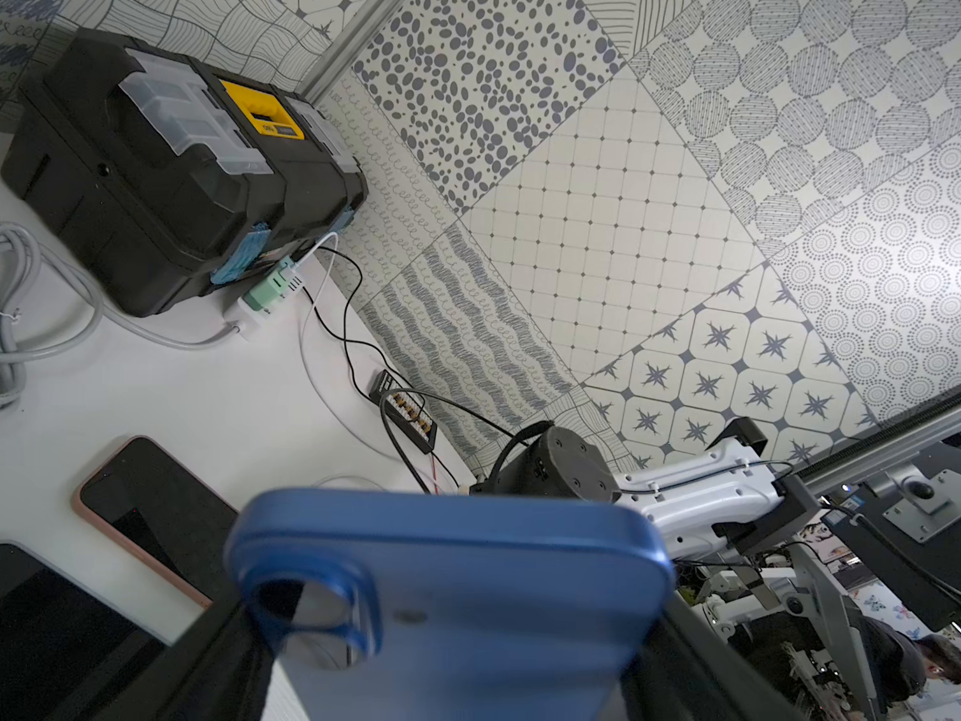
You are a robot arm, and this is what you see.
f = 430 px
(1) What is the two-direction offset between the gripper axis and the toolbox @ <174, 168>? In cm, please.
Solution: left 24.0 and up 3.5
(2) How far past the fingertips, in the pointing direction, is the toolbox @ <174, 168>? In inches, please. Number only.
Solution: 13.2
